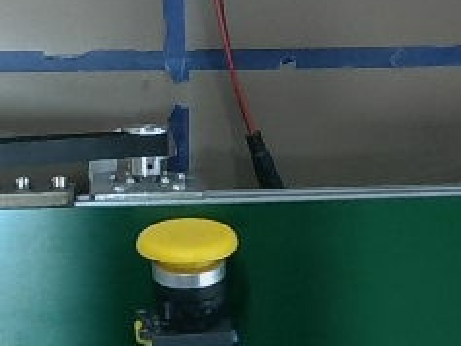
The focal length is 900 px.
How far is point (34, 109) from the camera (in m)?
0.43
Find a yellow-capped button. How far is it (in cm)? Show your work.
Location: (183, 243)
Edges: (137, 244), (236, 244)
Size in the image = 236 − 137 = 99 px
True size ≈ 4.0 cm
Distance from the camera = focal length × true size / size in the image = 900 × 4.0 / 99 = 36.4 cm
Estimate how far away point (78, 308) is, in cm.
37.1
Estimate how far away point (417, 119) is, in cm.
43.6
